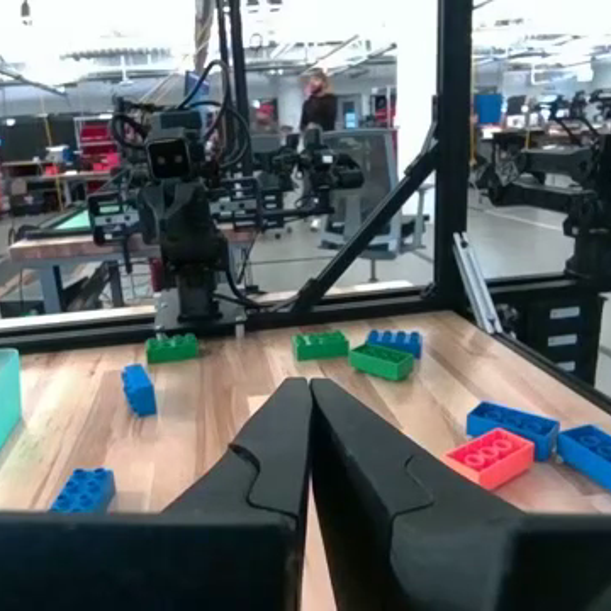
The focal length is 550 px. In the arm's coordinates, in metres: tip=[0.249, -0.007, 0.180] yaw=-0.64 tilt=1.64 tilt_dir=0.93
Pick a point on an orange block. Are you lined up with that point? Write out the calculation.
Orange block: pixel (491, 459)
Where the gripper would land if lowered vertically: below the picture
Error right in the picture: about 0.135 m
Error up in the picture: about 0.250 m
Picture right, in the arm's axes = (cos(yaw), sin(yaw)) = (cos(-0.64), sin(-0.64)) = (0.802, -0.597)
Picture up, in the arm's axes = (-sin(yaw), cos(yaw)) = (0.597, 0.802)
Move = error right * picture right + error up * picture up = 0.135 * (0.802, -0.597) + 0.250 * (0.597, 0.802) = (0.258, 0.120) m
Goal = tip + move = (0.249, -0.007) + (0.258, 0.120) = (0.507, 0.113) m
Distance to move = sqrt(0.258^2 + 0.120^2) = 0.285 m
Lined up (within 0.02 m)? 0.285 >= 0.02, so no
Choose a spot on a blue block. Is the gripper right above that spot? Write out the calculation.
Blue block: pixel (599, 457)
Where the gripper would land if lowered vertically: below the picture
Error right in the picture: about 0.208 m
Error up in the picture: about 0.242 m
Picture right, in the arm's axes = (cos(yaw), sin(yaw)) = (cos(-0.64), sin(-0.64)) = (0.802, -0.597)
Picture up, in the arm's axes = (-sin(yaw), cos(yaw)) = (0.597, 0.802)
Move = error right * picture right + error up * picture up = 0.208 * (0.802, -0.597) + 0.242 * (0.597, 0.802) = (0.311, 0.070) m
Goal = tip + move = (0.249, -0.007) + (0.311, 0.070) = (0.560, 0.063) m
Distance to move = sqrt(0.311^2 + 0.070^2) = 0.319 m
Lined up (within 0.02 m)? 0.319 >= 0.02, so no
